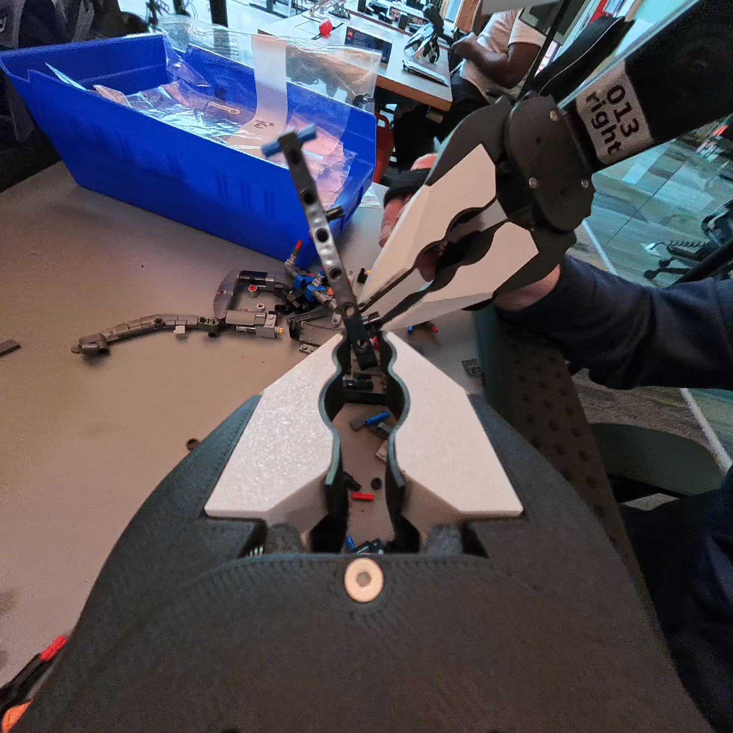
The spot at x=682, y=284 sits 13.6 inches from the camera.
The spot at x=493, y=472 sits 2.8 inches from the camera.
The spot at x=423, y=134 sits 60.9 inches from the camera.
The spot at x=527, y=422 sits 10.4 inches from the camera.
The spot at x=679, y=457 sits 16.8 inches from the camera.
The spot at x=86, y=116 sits 10.4 inches from the camera.
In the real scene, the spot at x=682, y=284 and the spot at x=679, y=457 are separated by 9.7 inches, point to point.
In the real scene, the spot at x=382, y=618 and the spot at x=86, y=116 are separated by 16.3 inches, point to point.
